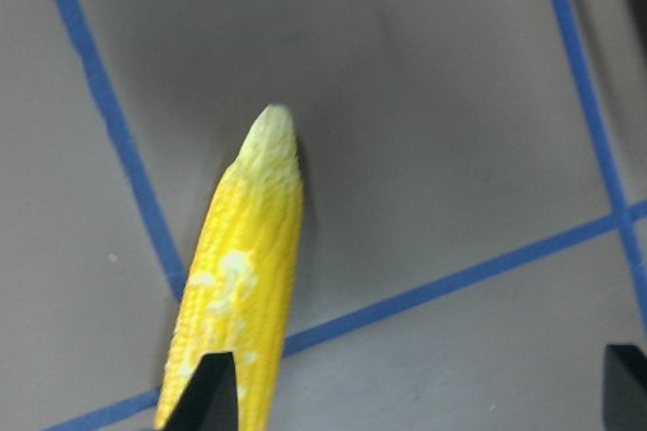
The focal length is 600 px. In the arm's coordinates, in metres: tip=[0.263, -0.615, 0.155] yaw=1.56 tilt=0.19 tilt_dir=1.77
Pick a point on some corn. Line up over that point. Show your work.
Corn: at (242, 288)
Spot straight below the gripper: (338, 234)
Offset right in the image ≈ -0.049 m
Offset up in the image ≈ -0.012 m
Image right, in the arm's axes = (cos(yaw), sin(yaw)) = (cos(1.56), sin(1.56)) = (0.011, 1.000)
Image up, in the arm's axes = (-sin(yaw), cos(yaw)) = (-1.000, 0.011)
Move = offset right × image right + offset up × image up = -0.049 × (0.011, 1.000) + (-0.012) × (-1.000, 0.011) = (0.011, -0.049) m
Target = tip + move = (0.263, -0.615) + (0.011, -0.049) = (0.274, -0.664) m
Distance to move = √(0.011² + (-0.049)²) = 0.050 m
Lined up to begin with (within 0.02 m)? 0.050 ≥ 0.02, so no
